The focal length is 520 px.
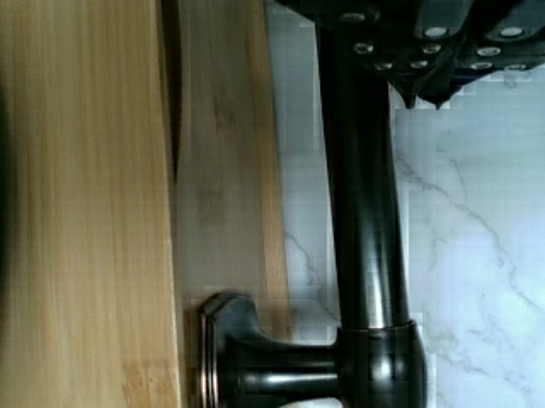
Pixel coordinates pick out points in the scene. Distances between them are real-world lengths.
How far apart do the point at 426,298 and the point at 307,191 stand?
0.068m

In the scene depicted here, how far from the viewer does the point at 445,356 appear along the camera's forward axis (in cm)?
21.4

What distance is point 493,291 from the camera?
210mm

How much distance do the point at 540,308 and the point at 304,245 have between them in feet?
0.327

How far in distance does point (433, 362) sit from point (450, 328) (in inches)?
0.63

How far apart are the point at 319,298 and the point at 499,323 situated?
75 millimetres

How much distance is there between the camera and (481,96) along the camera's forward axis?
21.4 centimetres

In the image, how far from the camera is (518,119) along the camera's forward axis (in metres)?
0.210

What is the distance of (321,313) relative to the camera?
0.732 feet

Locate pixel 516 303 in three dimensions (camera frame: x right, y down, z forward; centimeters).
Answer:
(9.9, 4.1, 20.8)

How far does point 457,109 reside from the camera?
21.7cm

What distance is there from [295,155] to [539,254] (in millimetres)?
108

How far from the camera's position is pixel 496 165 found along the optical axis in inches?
8.35

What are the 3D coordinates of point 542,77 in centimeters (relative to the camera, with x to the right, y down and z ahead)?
(11.0, -5.2, 20.7)

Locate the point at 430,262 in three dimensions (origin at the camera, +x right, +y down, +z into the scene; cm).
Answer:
(6.6, 2.5, 21.7)

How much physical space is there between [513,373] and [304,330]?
8.7cm

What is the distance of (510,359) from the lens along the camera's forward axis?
0.680 ft

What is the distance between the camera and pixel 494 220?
8.33 inches
